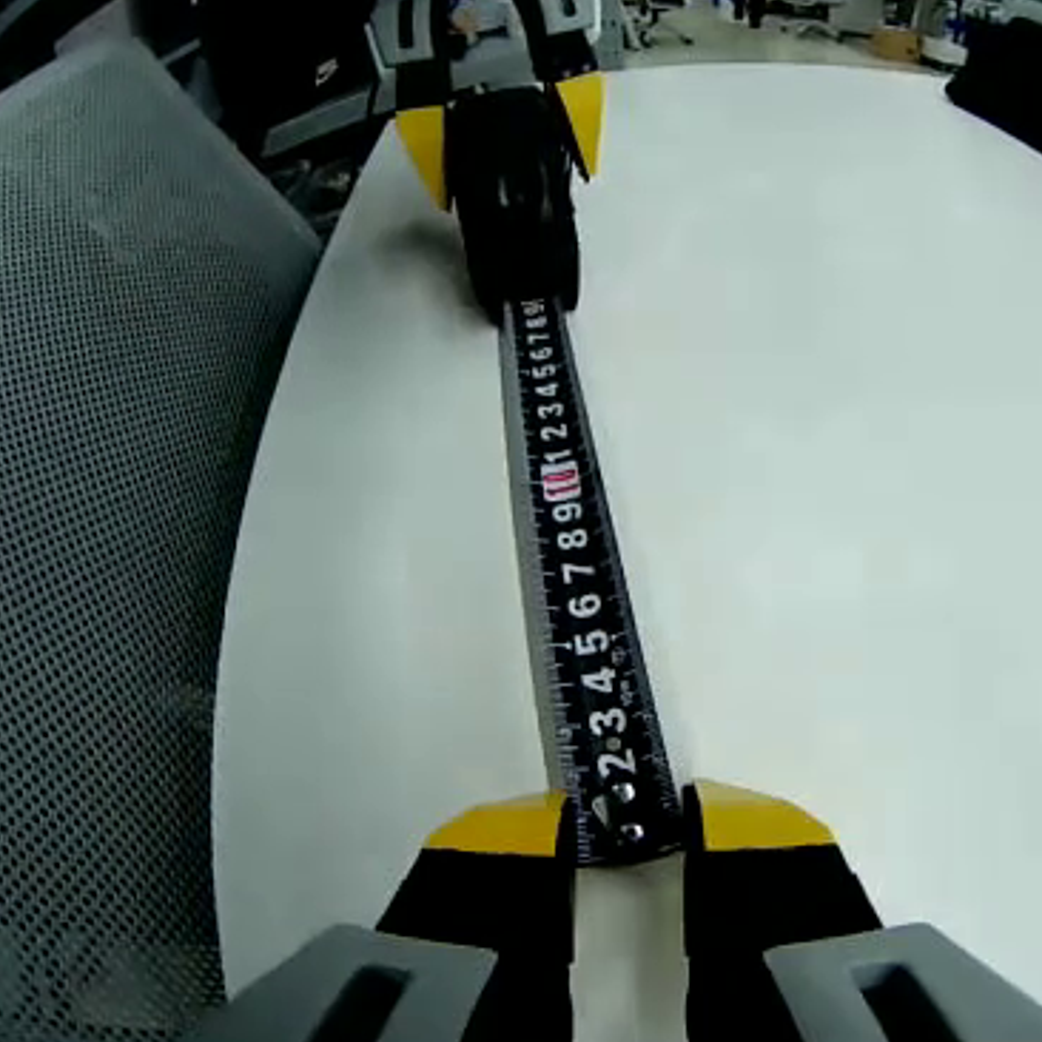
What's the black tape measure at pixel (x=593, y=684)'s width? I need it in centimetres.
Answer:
It measures about 2.5 cm.
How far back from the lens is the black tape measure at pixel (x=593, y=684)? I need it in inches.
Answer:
Roughly 5.4 in from the viewpoint.
